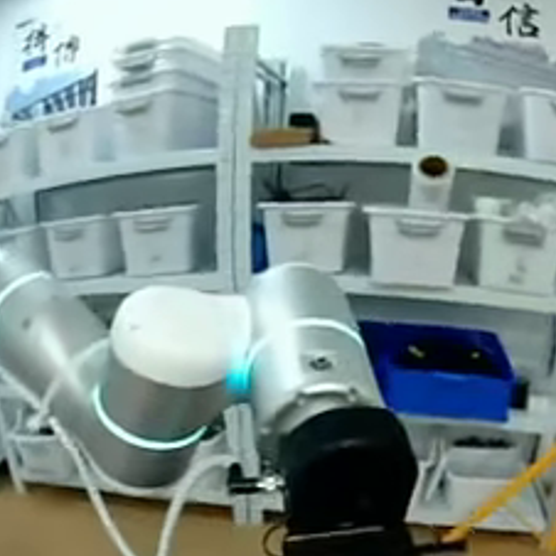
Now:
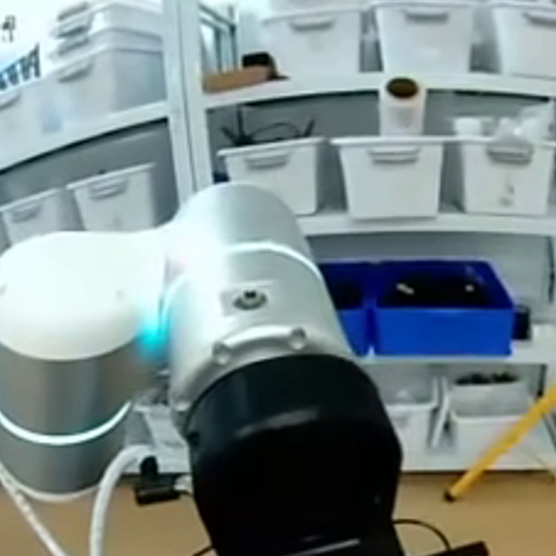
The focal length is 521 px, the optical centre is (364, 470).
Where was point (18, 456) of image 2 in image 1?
[109, 454]
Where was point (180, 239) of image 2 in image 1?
[263, 306]
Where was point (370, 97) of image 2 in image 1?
[403, 169]
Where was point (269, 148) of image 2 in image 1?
[305, 207]
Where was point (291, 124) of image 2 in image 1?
[327, 186]
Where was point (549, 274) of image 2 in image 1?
[551, 349]
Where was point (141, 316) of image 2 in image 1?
[231, 361]
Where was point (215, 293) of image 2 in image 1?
[295, 355]
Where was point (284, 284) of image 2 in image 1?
[343, 354]
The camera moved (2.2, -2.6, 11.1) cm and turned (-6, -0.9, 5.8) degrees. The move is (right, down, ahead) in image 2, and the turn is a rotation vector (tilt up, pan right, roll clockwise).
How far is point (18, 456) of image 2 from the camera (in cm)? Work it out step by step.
Same point in image 1: (109, 454)
Lens distortion: too large to triangulate
Depth ≈ 28.0 cm
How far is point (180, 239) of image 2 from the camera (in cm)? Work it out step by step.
Same point in image 1: (263, 306)
Lens distortion: too large to triangulate
Depth ≈ 27.6 cm
